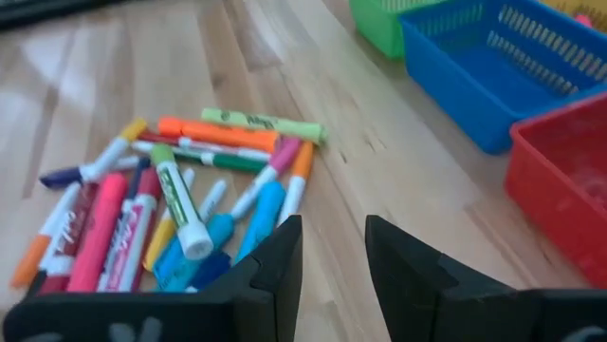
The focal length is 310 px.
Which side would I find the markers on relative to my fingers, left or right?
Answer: Looks like left.
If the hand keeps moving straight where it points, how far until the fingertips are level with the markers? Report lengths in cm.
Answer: About 9.7 cm along the axis.
